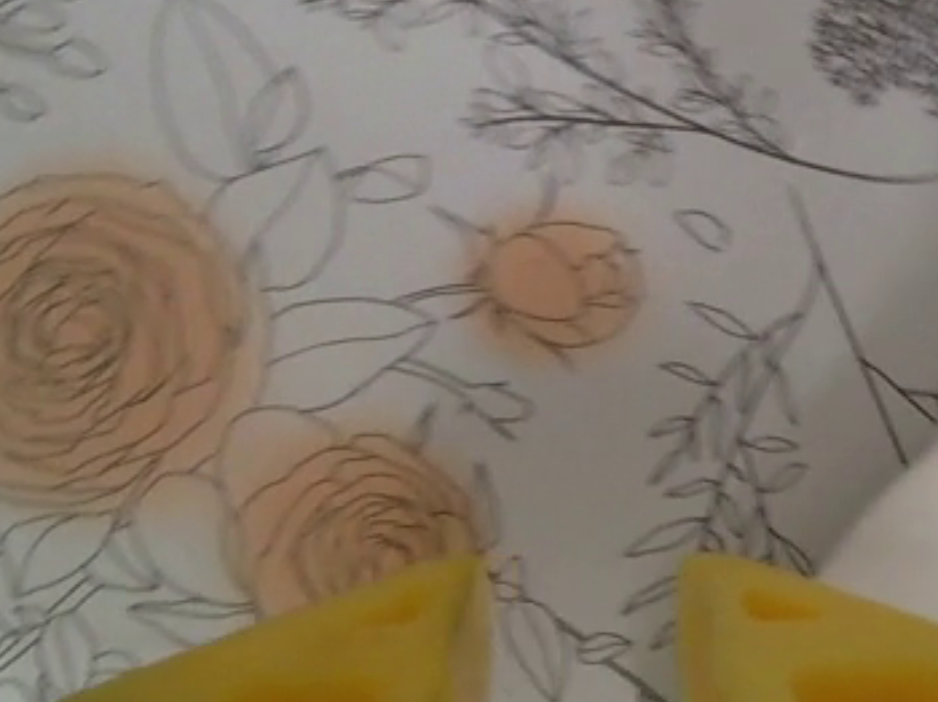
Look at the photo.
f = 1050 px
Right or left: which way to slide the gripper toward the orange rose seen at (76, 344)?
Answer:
left
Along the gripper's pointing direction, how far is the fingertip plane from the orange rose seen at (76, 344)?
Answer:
3.2 cm
